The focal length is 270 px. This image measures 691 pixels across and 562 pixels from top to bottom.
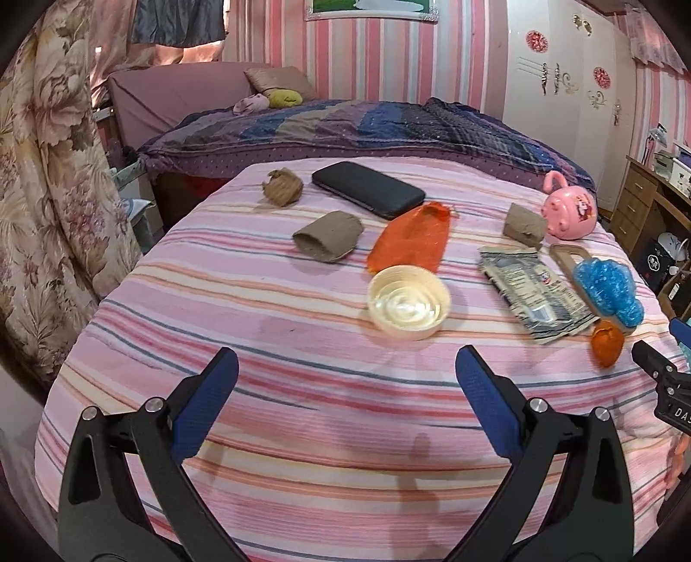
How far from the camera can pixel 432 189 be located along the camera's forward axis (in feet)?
1.17

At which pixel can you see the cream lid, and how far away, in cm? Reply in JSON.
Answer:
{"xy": [408, 301], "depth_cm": 19.9}

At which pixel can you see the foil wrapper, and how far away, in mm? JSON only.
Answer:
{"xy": [534, 294], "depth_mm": 199}

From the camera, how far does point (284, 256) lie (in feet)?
0.81

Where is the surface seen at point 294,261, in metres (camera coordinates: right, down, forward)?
(-0.046, -0.012, 0.241)

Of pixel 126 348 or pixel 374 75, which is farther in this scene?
pixel 374 75

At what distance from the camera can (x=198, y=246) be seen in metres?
0.26

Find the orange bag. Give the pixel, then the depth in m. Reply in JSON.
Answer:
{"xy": [410, 242], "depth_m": 0.259}

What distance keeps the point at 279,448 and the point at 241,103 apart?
72.54 inches

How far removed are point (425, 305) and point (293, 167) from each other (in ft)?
1.15

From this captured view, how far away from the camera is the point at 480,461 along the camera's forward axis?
107 millimetres

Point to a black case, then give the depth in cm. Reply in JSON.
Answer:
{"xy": [367, 189], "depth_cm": 33.4}

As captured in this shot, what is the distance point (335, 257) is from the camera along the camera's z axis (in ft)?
0.76

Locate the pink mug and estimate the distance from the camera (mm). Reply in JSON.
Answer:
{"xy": [569, 212], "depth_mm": 256}

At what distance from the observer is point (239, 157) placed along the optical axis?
2.954ft

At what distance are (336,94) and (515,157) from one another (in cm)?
230.0

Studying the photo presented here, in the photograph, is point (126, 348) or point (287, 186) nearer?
point (126, 348)

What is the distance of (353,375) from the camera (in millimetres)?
156

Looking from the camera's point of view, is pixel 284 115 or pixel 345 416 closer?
pixel 345 416

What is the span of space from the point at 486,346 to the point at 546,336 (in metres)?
0.05

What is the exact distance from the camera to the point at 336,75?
2.20 meters

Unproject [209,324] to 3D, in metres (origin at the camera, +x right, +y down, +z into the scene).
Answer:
(-0.103, 0.037, 0.182)
